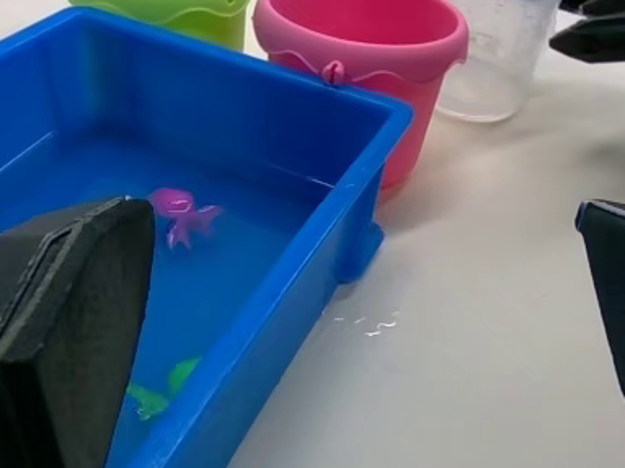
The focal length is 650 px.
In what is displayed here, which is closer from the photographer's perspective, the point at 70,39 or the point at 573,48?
the point at 70,39

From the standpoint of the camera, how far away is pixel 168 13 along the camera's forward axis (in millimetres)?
327

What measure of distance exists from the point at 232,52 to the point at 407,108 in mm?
89

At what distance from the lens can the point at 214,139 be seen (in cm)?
32.6

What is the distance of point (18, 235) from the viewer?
0.071 m

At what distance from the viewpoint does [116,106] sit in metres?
0.343

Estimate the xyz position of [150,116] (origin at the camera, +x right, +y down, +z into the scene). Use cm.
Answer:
(-8.5, -6.2, 33.7)

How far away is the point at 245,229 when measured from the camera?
30.7 cm

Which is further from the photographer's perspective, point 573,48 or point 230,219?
point 573,48

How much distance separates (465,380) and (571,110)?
0.825ft

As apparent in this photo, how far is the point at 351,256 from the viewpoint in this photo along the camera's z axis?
28.2 centimetres

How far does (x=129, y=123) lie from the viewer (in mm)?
345

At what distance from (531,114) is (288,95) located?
203 mm

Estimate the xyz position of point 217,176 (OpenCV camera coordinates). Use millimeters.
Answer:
(-50, -30, 332)

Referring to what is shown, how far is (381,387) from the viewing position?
25.5 cm

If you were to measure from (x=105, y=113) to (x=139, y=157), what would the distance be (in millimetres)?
32

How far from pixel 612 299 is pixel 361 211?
6.70 inches

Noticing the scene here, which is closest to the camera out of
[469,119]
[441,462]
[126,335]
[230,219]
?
[126,335]

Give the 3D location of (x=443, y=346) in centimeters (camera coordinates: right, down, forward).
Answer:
(5.6, 4.9, 27.3)

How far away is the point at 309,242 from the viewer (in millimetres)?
213

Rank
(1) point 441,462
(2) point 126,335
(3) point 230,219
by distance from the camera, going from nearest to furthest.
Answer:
1. (2) point 126,335
2. (1) point 441,462
3. (3) point 230,219

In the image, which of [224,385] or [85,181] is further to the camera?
[85,181]

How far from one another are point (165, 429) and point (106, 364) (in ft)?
0.292
